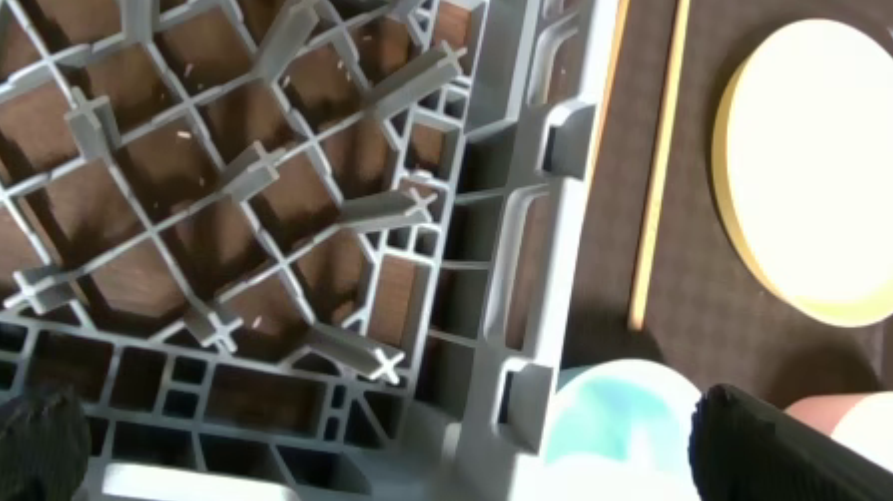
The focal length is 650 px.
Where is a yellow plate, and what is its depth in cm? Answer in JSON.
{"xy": [826, 162], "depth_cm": 40.8}
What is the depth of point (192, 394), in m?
0.26
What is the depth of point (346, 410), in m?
0.28
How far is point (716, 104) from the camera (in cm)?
38.4
